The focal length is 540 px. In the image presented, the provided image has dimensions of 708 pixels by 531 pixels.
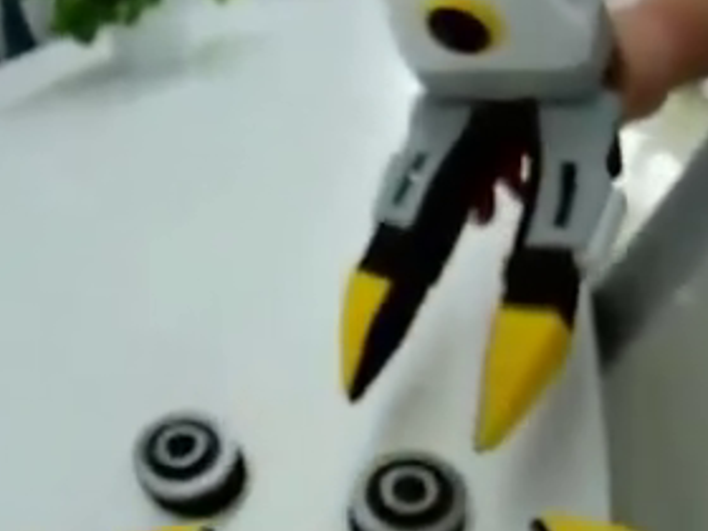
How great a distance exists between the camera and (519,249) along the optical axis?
6.88 inches

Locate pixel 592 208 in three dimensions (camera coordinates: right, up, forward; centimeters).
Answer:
(7.9, 1.9, 16.6)

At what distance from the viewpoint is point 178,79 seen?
2.322 feet

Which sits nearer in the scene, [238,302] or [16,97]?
[238,302]

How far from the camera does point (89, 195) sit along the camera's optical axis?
41.3 cm

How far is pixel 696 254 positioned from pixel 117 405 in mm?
309

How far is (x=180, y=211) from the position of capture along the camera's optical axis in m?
0.386

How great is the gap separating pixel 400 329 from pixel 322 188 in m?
0.226

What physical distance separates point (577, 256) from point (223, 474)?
0.146 m

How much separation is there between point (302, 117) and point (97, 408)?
0.397m

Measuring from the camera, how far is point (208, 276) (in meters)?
0.318

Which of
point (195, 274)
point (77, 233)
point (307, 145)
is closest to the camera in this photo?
point (195, 274)

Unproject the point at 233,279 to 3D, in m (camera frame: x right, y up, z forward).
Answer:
(-0.072, -0.008, 0.316)

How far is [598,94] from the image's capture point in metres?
0.176

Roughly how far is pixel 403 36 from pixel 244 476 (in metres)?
0.178

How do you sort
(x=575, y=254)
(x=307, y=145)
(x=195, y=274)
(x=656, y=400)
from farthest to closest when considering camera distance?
(x=307, y=145)
(x=195, y=274)
(x=656, y=400)
(x=575, y=254)

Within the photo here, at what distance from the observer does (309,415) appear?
0.231 meters

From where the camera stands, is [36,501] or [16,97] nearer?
[36,501]

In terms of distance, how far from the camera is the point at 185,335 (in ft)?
0.898

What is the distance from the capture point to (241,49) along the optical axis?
2.830 ft

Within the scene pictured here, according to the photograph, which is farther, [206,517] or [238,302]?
[238,302]

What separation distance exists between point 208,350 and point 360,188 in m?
0.196

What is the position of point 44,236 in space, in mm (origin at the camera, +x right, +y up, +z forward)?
(-236, 23, 361)
